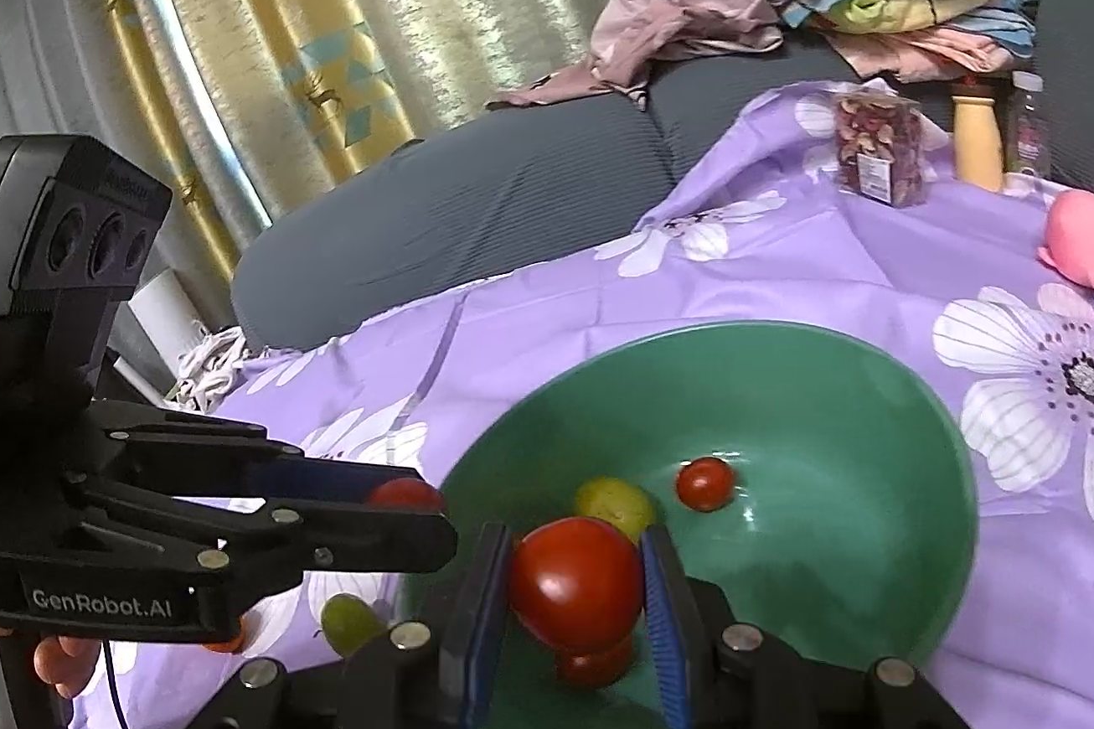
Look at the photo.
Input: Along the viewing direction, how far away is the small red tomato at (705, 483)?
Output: roughly 23.7 centimeters
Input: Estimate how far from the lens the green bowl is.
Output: roughly 19.5 centimeters
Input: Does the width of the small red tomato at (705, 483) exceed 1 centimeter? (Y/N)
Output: Y
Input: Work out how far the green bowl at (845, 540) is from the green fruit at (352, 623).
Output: roughly 24.2 centimeters
